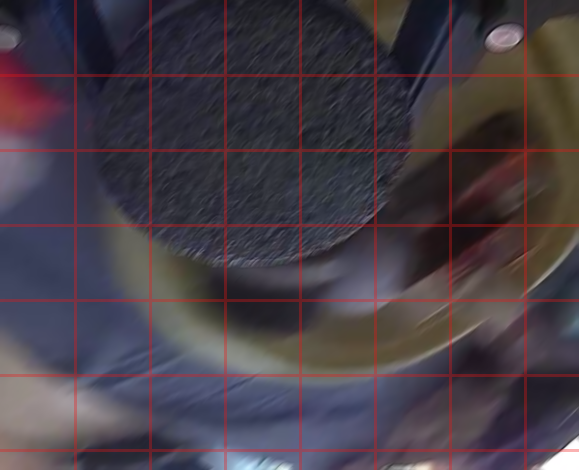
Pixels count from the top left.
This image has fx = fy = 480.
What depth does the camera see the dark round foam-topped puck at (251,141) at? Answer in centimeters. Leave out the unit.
9.3
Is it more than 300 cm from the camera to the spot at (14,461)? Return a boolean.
false
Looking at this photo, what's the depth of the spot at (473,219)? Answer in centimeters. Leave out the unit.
25.3
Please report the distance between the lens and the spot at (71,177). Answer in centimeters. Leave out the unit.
22.0
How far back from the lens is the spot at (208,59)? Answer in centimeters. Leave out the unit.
8.2
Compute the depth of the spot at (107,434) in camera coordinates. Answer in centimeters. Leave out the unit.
153.8
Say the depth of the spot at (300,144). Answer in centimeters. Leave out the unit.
9.5
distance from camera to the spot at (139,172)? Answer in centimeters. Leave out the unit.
9.3
